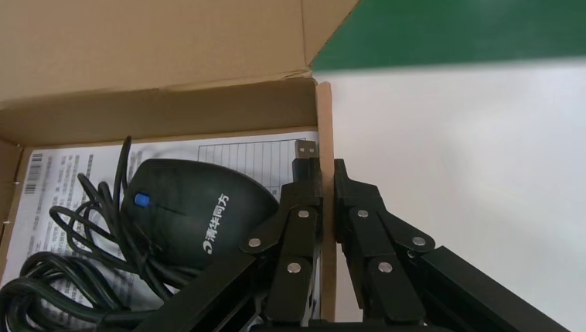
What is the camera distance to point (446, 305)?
8.8 centimetres

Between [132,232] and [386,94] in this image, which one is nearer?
[132,232]

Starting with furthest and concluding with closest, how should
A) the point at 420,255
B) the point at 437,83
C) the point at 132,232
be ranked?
the point at 437,83, the point at 132,232, the point at 420,255

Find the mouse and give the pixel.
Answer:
(191, 217)

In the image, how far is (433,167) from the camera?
233 millimetres

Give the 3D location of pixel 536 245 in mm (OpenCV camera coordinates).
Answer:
(150, 49, 199)

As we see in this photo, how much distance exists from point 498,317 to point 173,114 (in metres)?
0.175

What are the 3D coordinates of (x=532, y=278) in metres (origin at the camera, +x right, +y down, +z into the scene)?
(0.144, 0.068, 0.194)

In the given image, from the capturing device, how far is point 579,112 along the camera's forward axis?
0.693 feet

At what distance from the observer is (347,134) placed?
256mm

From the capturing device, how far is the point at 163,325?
0.074 metres

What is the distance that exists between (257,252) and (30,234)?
204mm

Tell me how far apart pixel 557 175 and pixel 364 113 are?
0.133 m

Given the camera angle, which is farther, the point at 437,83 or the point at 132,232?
the point at 437,83

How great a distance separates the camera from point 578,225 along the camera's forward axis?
7.66 inches

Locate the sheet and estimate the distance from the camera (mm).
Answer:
(71,172), 230 mm

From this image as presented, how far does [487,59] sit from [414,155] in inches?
3.54

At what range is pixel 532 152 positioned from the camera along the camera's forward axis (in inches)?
8.41

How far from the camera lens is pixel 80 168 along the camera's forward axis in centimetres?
22.9
